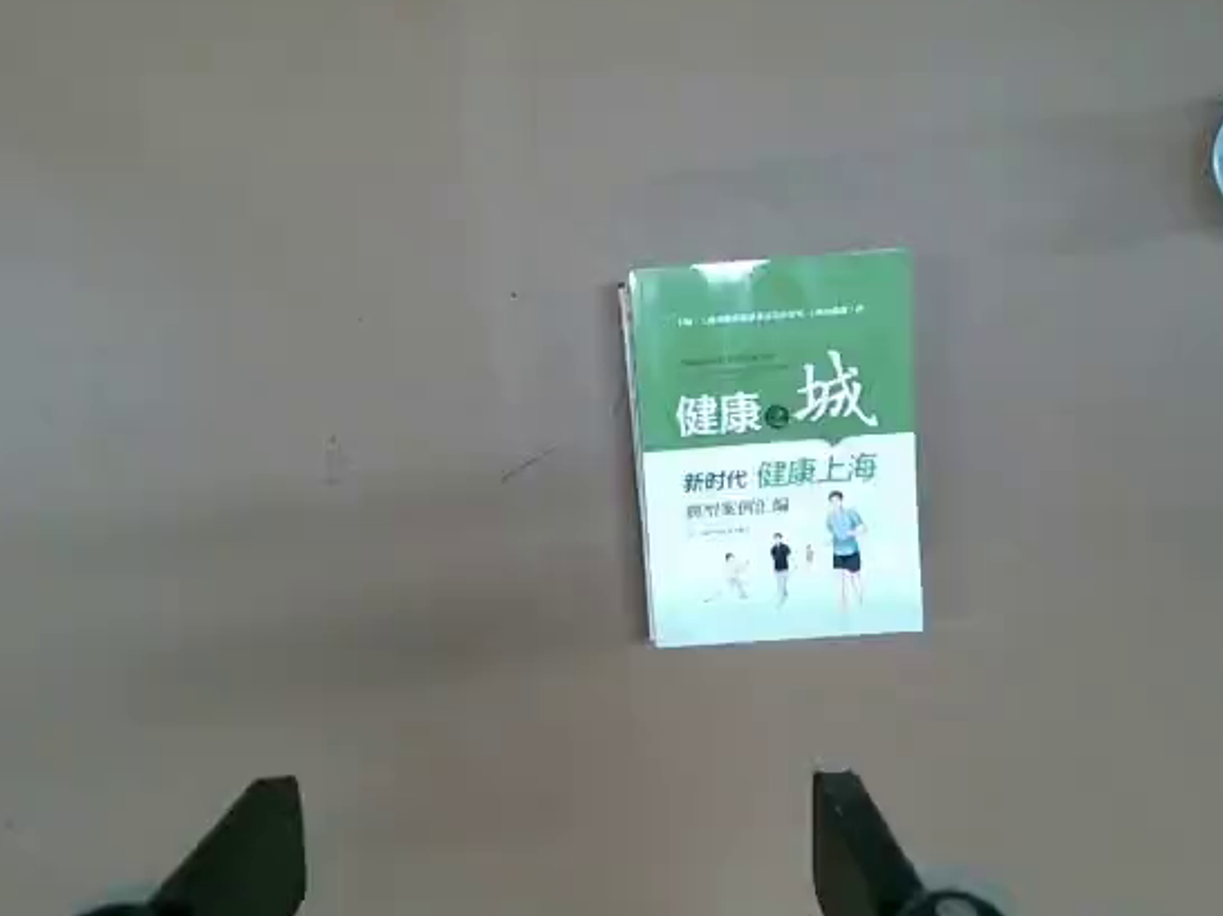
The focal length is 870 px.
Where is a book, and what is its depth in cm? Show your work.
Position in the image: (771, 368)
Opposite edges: (764, 260), (788, 636)
Size in pixels = sqrt((788 - 764)^2 + (636 - 260)^2) = 377 px
Actual size ≈ 23.7 cm
Depth = focal length * actual size / size in pixels = 870 * 23.7 / 377 = 54.7 cm
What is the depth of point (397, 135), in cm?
56.1
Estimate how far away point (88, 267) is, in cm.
56.9
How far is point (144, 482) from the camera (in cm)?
58.5
